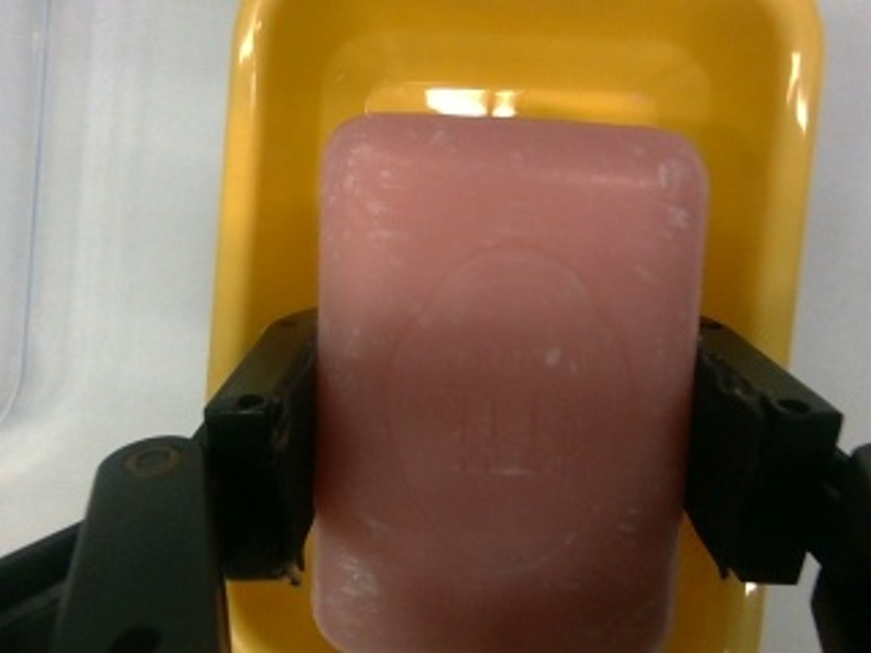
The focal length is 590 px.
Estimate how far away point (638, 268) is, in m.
0.065
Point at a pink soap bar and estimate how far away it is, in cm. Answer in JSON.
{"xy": [515, 227], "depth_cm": 6.4}
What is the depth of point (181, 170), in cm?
13.6
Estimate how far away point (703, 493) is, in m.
0.073
